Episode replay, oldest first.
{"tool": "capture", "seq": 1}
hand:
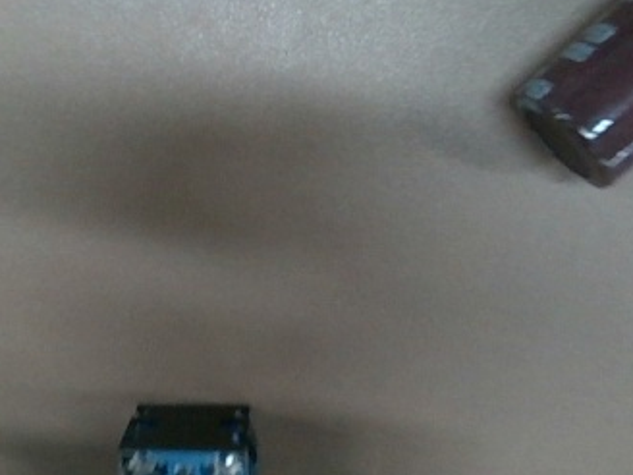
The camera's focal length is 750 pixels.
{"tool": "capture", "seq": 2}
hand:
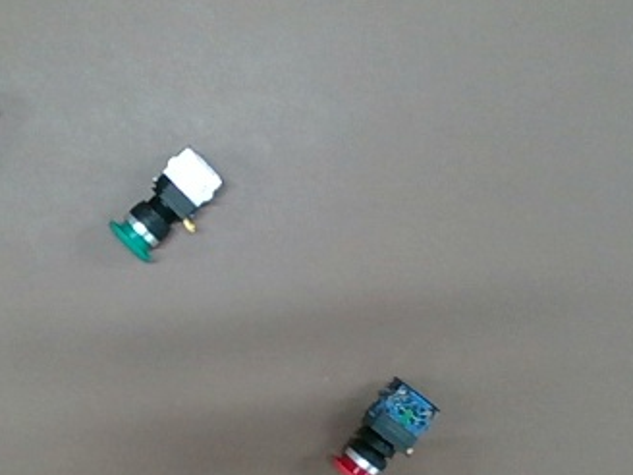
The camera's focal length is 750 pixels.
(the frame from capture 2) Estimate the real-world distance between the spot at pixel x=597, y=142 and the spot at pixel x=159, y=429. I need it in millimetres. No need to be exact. 369
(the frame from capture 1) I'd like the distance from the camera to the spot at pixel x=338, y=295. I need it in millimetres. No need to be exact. 199
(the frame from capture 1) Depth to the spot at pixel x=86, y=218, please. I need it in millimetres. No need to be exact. 189
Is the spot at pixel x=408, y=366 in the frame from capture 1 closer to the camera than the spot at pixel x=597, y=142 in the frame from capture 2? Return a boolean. true
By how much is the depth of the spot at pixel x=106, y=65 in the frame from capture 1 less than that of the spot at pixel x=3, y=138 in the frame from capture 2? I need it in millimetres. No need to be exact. 322
